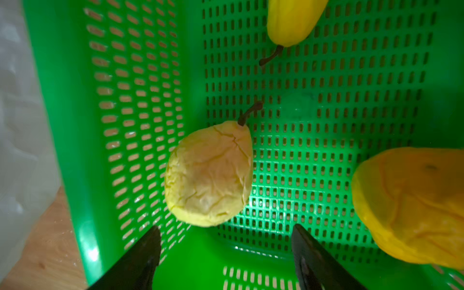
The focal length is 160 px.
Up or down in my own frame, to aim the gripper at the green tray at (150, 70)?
You'd move up.

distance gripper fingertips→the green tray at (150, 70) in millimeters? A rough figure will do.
Distance is 117 mm.

